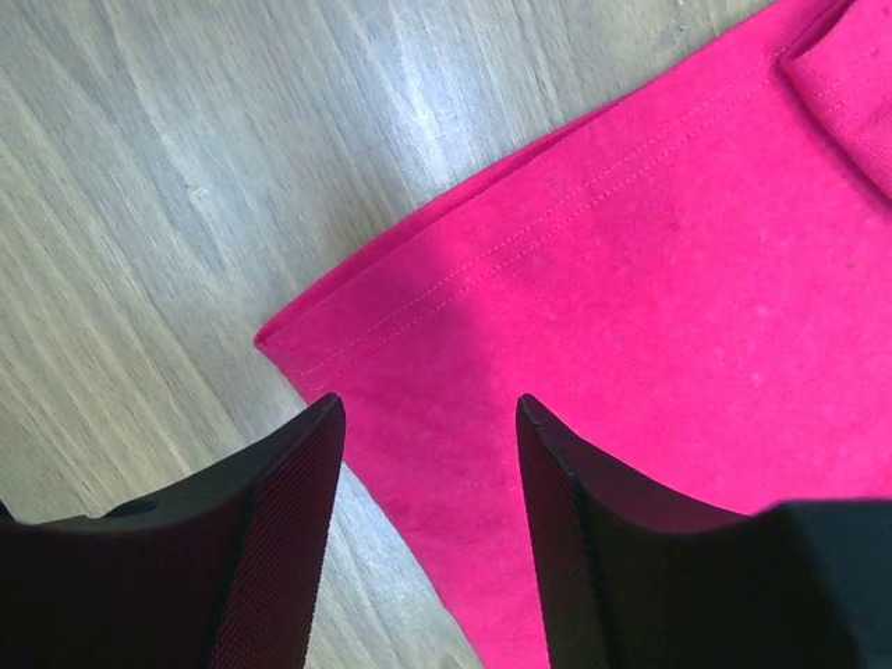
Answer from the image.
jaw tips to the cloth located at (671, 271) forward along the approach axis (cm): 5.7
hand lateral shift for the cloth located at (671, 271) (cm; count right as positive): +8.2
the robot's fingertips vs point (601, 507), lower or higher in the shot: higher
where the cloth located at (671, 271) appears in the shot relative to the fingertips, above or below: above
